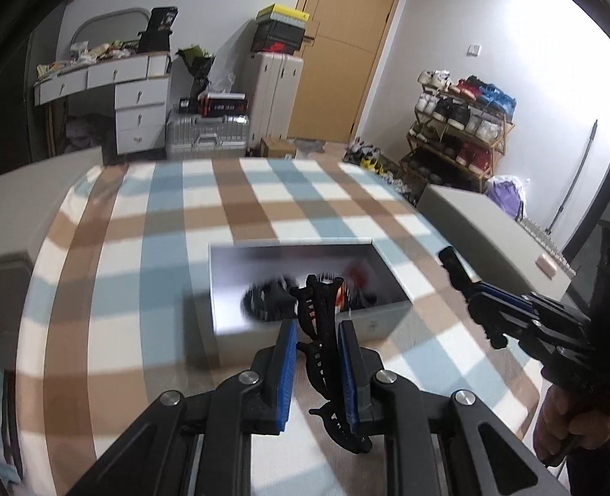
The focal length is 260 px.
1. Of the wooden door at (342, 53) and the shoe rack at (460, 124), is the latter farther from the camera?
No
2. Is it the grey open box at (394, 318) or the table at (148, 238) that's farther from the camera? Reply in plain English.
Of the pair the grey open box at (394, 318) and the table at (148, 238), the one farther out is the table.
3. Estimate how far from the lens pixel (506, 190) is. Reply in plain English.
The distance between the camera and pixel (506, 190) comes out to 1.10 m.
4. How far back from the lens is pixel (243, 116)? Reply in plain English.
In this image, the depth of pixel (243, 116) is roughly 1.31 m.
